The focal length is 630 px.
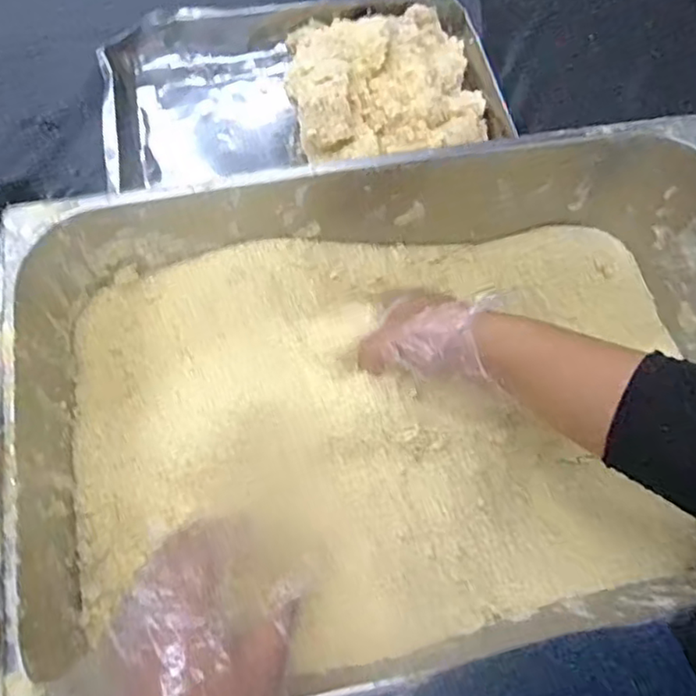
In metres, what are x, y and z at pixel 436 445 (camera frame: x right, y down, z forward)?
(0.061, 0.068, 0.468)

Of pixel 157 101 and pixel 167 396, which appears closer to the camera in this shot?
pixel 167 396

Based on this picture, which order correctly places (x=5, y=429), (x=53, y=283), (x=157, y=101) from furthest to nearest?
(x=157, y=101), (x=53, y=283), (x=5, y=429)

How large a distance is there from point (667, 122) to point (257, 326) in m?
0.34

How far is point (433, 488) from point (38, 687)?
261 mm

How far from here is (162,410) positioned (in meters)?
0.45

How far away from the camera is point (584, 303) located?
1.908 feet

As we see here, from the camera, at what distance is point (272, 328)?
462 mm

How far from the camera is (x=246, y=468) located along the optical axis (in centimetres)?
42.6

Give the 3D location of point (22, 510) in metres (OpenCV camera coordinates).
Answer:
(-0.184, 0.090, 0.348)

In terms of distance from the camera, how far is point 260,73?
610 millimetres

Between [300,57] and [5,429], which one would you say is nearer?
[5,429]

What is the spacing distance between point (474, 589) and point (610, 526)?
0.402 ft

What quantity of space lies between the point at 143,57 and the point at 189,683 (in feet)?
1.85

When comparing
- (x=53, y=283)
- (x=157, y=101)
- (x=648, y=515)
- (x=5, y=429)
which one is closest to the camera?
(x=5, y=429)

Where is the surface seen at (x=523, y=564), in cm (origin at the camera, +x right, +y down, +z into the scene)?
(11.4, 14.1, 45.0)

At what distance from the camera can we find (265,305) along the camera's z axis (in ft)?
1.53

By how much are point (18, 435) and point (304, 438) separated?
17.9 cm

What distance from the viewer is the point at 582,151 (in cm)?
48.0

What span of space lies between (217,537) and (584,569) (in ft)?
0.86

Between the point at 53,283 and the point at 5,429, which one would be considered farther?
the point at 53,283

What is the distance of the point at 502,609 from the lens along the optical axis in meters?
0.42

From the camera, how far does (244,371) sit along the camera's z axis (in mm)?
449
